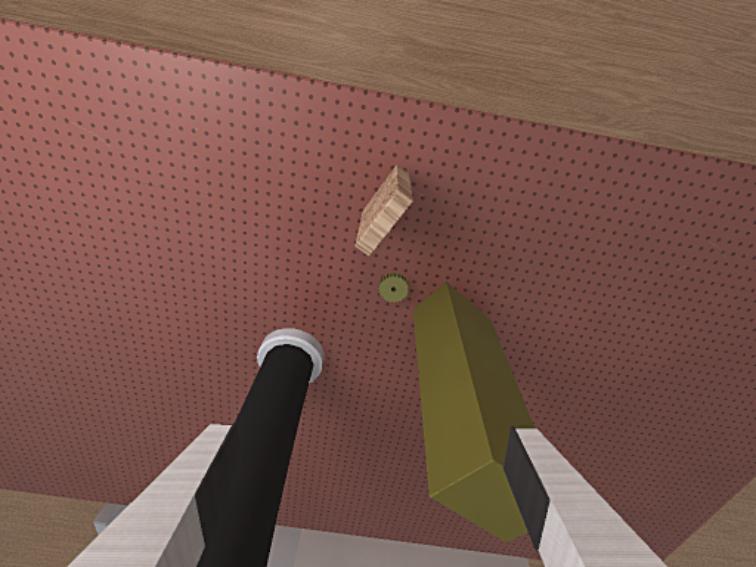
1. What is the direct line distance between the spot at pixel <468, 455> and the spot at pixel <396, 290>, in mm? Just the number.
229
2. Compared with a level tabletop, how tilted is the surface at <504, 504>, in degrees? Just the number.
0
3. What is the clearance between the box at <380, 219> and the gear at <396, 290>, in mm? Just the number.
71
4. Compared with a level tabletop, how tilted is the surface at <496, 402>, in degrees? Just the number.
90
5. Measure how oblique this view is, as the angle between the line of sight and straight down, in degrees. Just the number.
29
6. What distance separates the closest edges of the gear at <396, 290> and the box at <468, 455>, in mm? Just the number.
24
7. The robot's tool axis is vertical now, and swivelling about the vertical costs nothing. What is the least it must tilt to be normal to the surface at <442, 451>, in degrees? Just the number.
90
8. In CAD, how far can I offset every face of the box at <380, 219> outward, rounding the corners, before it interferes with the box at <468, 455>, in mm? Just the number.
119
